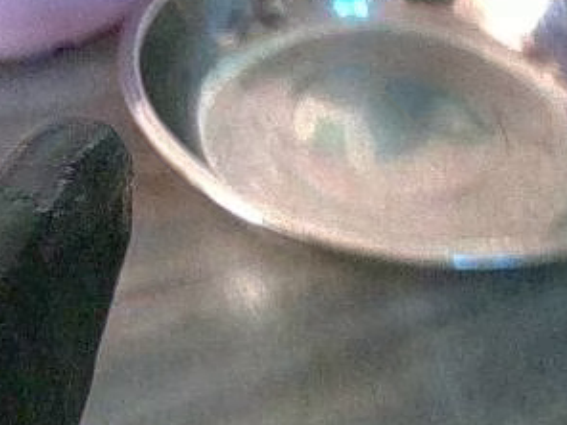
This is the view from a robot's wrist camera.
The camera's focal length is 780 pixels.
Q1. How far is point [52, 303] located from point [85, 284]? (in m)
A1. The distance is about 0.009 metres.

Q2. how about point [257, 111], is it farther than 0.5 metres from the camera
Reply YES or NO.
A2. NO

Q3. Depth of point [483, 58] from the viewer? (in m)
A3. Its depth is about 0.256 metres.

